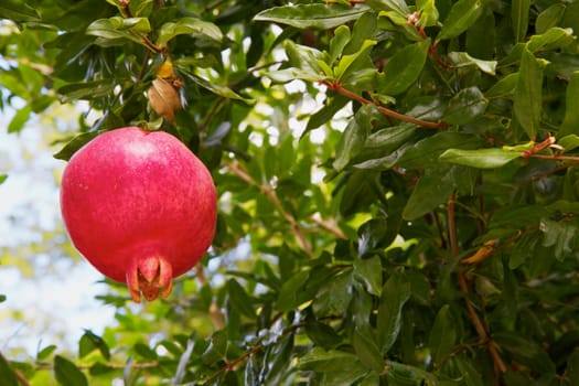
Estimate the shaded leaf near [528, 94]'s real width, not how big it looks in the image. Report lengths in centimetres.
1.5 centimetres
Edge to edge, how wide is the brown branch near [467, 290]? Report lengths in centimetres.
0.5 centimetres
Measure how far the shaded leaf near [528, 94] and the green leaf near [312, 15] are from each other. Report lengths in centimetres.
13.9 centimetres
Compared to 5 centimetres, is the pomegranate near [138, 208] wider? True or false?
true
